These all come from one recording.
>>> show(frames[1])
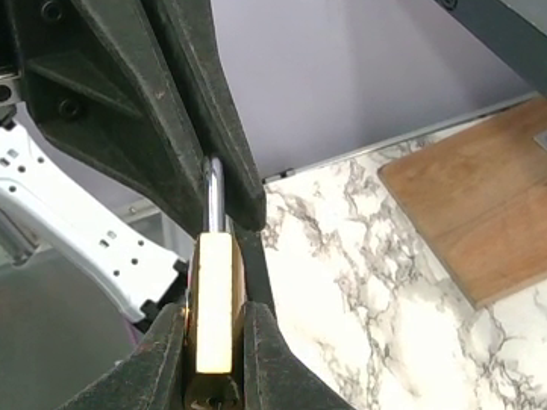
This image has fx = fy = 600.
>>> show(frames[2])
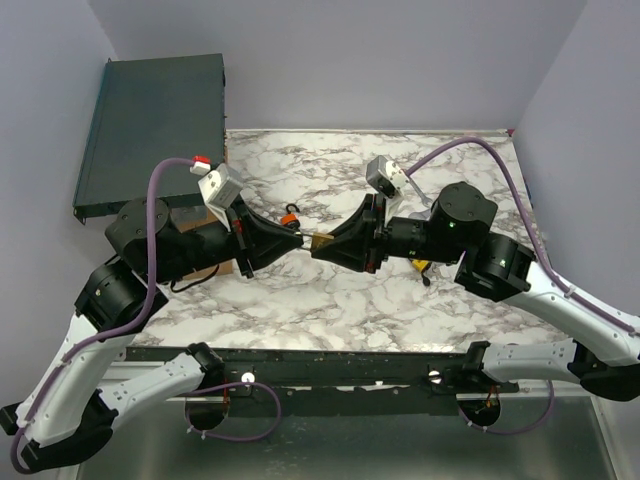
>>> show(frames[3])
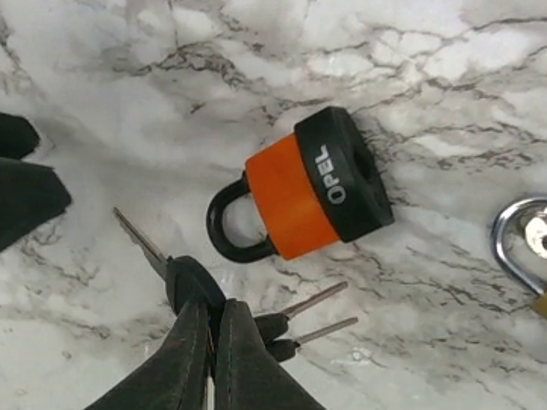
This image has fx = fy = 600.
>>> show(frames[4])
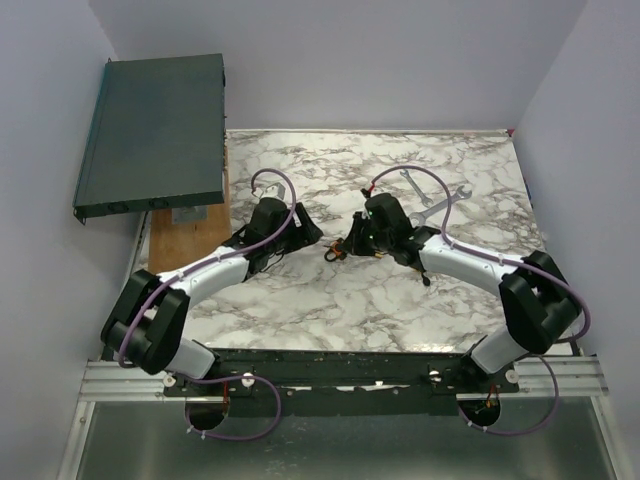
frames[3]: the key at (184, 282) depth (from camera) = 5.9 in
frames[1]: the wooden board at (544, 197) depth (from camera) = 25.4 in
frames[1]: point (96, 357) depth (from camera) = 26.2 in
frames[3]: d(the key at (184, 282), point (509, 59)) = 5.2 in
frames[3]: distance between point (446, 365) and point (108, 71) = 7.5 in
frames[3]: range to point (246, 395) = 3.4 in
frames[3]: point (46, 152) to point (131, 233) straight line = 2.5 in
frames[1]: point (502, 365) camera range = 21.6 in
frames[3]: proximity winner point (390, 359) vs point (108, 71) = Point (390, 359)
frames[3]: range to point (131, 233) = 10.7 in
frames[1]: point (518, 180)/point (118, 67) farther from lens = Point (518, 180)
